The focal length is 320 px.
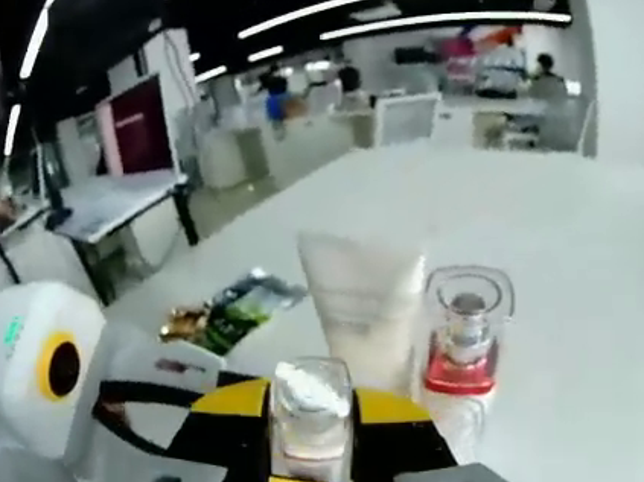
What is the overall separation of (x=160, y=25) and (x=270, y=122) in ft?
8.886

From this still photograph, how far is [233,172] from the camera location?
137.69 inches

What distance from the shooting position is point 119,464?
9.9 centimetres

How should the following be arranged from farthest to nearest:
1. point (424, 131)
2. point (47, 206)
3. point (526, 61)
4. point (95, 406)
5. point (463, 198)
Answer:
1. point (526, 61)
2. point (424, 131)
3. point (47, 206)
4. point (463, 198)
5. point (95, 406)

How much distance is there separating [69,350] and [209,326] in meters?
0.310

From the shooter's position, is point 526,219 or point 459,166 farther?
point 459,166

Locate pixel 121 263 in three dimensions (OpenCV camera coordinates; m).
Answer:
(-1.372, 0.160, 1.901)

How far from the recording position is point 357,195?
0.725m

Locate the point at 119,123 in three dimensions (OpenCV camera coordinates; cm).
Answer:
(-50.9, -29.5, 65.9)

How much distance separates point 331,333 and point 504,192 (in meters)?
0.602

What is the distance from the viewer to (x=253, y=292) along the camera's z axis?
443 mm

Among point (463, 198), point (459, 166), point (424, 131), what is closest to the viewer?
point (463, 198)

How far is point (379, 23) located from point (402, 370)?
452.3 centimetres

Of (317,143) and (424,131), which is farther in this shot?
(317,143)

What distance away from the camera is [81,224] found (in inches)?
21.26

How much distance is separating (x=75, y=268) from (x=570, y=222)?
201.1 centimetres

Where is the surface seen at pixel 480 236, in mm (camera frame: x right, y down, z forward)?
(250, -7, 468)

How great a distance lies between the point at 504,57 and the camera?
3.299m

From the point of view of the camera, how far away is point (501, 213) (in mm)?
521

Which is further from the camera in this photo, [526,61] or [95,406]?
[526,61]

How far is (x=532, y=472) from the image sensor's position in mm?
154

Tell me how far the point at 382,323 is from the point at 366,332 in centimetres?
1.1

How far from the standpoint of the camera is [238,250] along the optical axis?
583 mm
